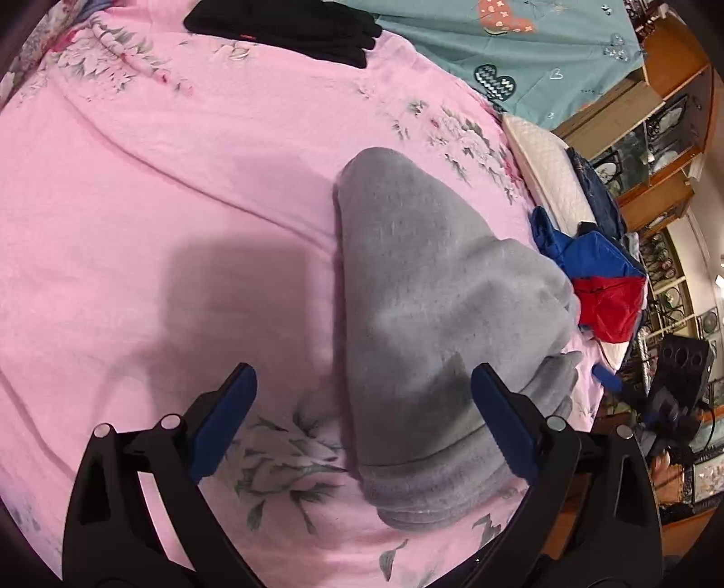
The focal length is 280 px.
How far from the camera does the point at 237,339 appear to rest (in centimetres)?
14.5

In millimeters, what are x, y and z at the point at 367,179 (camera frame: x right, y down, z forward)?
(3, -76, 186)

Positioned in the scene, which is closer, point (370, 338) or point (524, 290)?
point (370, 338)

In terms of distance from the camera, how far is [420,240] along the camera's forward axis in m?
0.161

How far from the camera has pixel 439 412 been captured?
0.122 m

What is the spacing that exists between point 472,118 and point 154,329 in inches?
24.76

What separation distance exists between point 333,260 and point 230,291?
7.6 centimetres

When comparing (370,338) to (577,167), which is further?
(577,167)

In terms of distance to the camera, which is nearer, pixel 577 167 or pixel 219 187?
pixel 219 187

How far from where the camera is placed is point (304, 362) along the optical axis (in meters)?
0.160

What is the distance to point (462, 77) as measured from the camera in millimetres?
526

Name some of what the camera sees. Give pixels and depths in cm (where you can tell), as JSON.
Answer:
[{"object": "teal sheet", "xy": [520, 40]}, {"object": "pink flowered bed", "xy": [158, 203], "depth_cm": 14.5}]

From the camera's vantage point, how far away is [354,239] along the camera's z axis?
0.578 ft

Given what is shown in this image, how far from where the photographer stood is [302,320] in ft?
0.554

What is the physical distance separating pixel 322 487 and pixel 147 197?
0.716 feet

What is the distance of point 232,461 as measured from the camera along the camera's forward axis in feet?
0.379

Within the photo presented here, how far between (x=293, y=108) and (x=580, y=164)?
0.762 metres

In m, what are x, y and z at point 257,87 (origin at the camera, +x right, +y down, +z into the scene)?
(-0.109, -0.208, 0.220)
